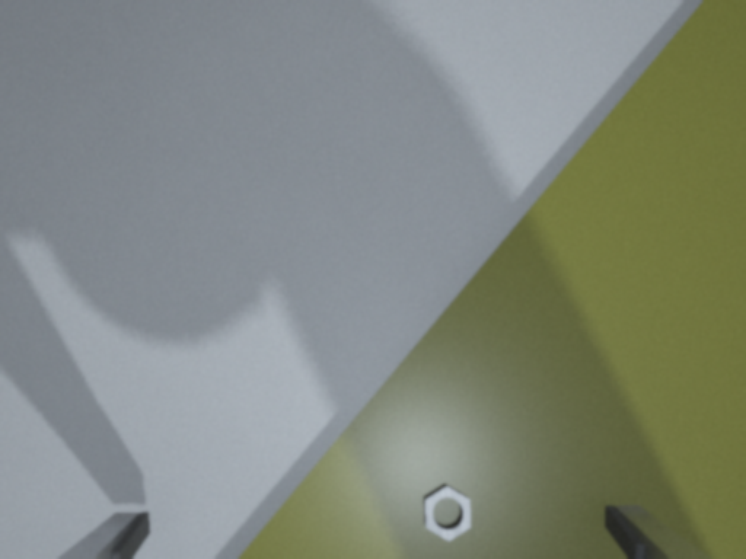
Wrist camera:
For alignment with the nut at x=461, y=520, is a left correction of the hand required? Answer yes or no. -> no
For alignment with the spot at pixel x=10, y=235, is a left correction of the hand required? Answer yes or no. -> yes
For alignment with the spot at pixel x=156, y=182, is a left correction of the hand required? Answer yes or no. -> yes
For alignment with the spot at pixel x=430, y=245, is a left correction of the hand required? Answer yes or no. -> no
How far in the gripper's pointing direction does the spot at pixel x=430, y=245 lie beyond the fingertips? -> 2.4 centimeters
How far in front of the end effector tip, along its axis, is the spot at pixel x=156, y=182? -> 2.9 centimeters
